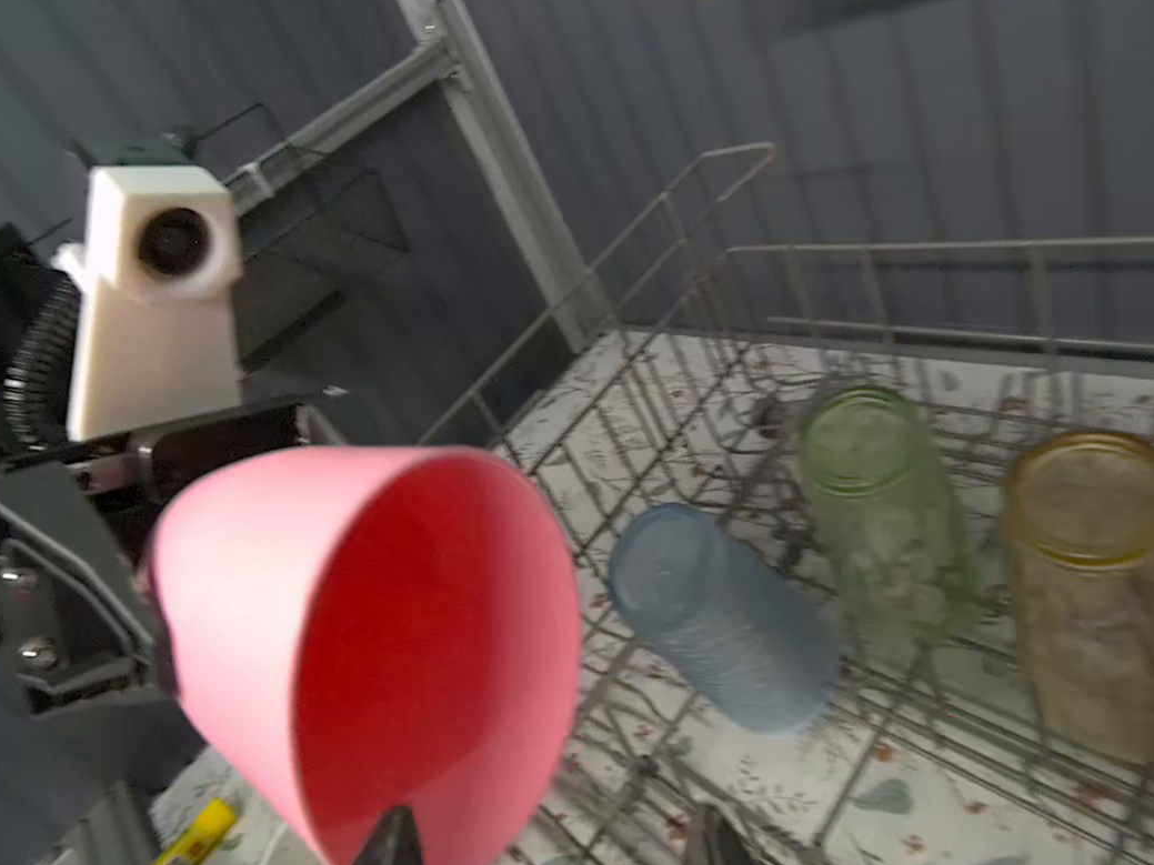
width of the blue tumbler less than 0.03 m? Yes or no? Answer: no
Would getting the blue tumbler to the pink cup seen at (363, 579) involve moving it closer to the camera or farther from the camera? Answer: closer
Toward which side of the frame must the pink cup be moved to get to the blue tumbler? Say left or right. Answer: right
